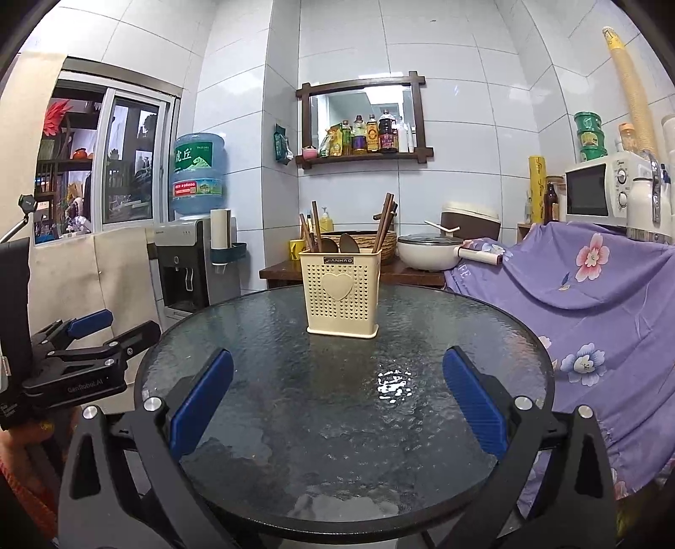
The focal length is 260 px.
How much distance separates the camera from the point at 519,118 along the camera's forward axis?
40.93 inches

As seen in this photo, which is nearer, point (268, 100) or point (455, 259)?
point (455, 259)

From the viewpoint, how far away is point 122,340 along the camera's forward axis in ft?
0.425

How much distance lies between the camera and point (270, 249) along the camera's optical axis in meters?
1.249

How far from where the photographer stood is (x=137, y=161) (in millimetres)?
953

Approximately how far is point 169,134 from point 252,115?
48.7 cm

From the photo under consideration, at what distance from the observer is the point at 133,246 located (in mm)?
930

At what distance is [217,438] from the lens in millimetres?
219

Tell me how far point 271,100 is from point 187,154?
52.8 cm

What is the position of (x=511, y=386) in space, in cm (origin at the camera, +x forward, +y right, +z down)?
(27.4, 24.1, 15.8)

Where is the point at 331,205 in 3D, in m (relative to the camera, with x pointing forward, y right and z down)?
(1.479, -0.033, -0.389)

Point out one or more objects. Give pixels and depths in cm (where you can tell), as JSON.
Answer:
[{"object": "white pot", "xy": [426, 251], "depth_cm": 94.6}, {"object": "purple flowered cloth", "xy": [590, 287]}, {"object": "cream perforated utensil holder", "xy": [342, 292], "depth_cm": 45.9}, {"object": "round glass table", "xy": [422, 329]}, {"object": "microwave", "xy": [599, 190]}]

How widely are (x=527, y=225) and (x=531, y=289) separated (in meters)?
0.603

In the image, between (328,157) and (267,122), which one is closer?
(267,122)

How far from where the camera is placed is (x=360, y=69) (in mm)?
1240

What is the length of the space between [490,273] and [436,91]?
3.626 feet

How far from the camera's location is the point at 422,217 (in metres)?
1.350

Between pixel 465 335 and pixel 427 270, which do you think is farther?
pixel 427 270
